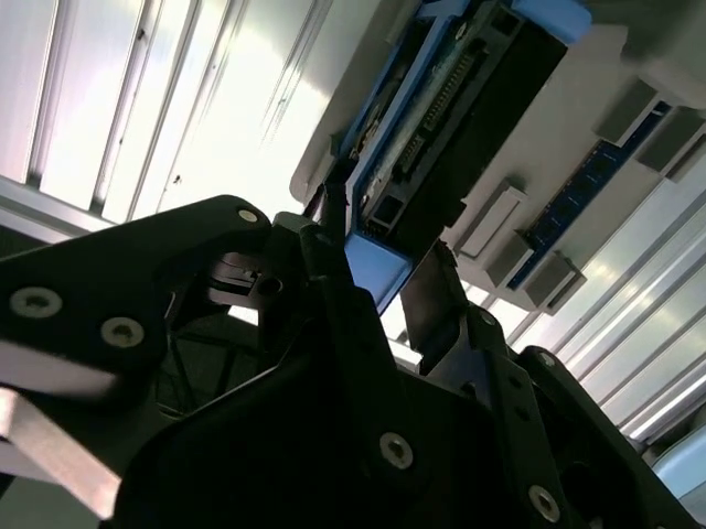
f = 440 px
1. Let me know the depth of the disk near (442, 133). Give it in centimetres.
11.7 centimetres
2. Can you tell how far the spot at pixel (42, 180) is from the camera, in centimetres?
27.8 centimetres
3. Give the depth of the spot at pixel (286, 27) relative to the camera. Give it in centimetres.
23.9 centimetres
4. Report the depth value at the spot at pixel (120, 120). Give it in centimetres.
26.3 centimetres
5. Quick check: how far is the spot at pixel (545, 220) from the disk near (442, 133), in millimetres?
195 millimetres
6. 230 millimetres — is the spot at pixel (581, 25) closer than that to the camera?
Yes
